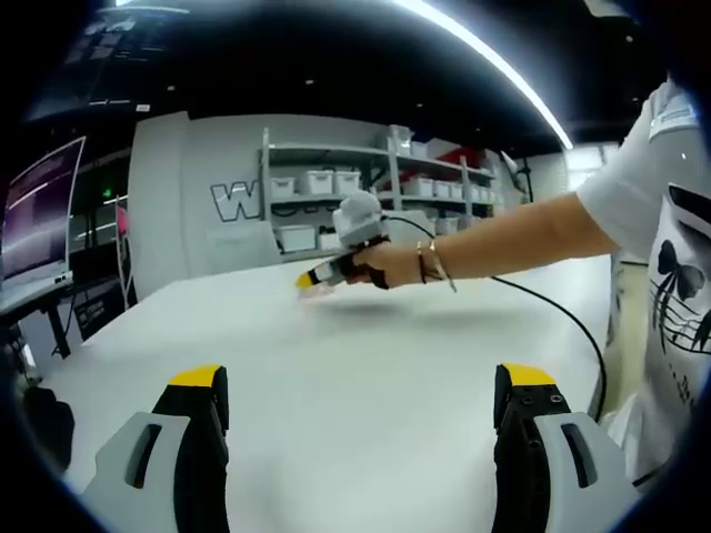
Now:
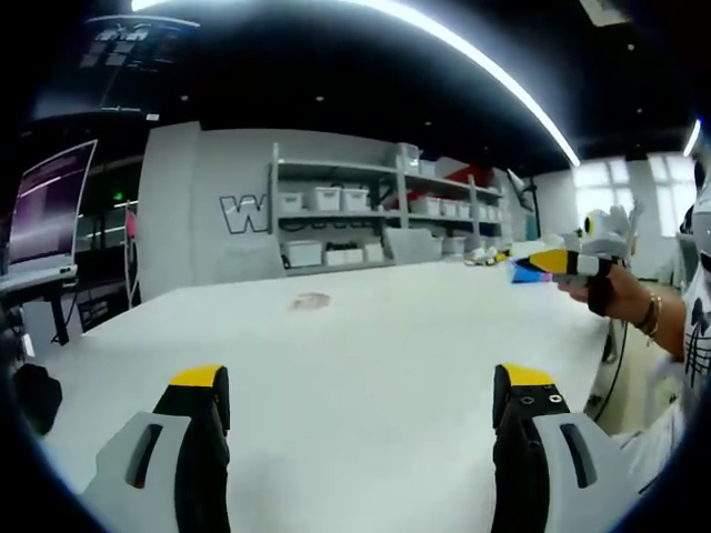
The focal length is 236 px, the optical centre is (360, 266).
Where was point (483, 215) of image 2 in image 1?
[476, 196]
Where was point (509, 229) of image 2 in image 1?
[502, 209]
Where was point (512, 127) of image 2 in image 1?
[505, 109]
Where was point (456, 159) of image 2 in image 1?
[447, 140]
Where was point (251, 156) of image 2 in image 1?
[241, 142]
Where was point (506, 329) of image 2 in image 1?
[513, 313]
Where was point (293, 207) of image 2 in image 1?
[285, 191]
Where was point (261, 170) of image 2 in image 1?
[251, 156]
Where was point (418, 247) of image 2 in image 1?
[412, 228]
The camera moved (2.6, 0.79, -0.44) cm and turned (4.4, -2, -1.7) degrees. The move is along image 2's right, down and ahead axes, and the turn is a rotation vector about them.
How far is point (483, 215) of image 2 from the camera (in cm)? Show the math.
Match in image 1: (476, 196)
Lens distortion: too large to triangulate
Depth by eye ≈ 367.8 cm
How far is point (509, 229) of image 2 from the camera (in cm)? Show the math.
Match in image 1: (502, 209)
Lens distortion: too large to triangulate
Depth by eye ≈ 437.4 cm
